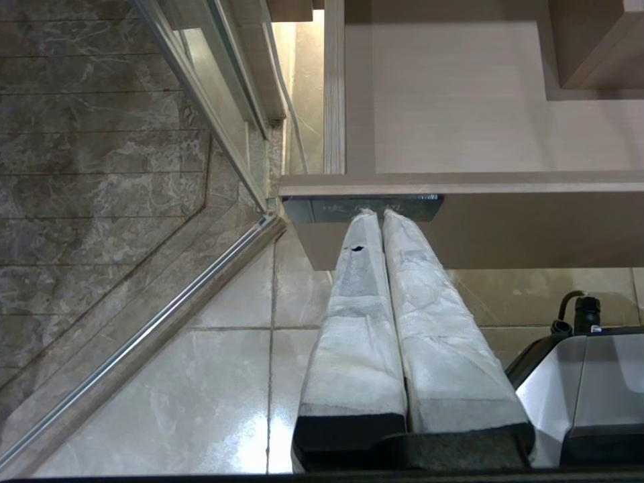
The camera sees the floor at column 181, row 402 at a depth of 672 millimeters.
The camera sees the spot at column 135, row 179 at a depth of 758 millimeters.
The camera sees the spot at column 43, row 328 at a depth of 696 millimeters.
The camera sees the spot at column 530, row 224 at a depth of 297 millimeters.
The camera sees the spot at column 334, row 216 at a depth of 278 millimeters.
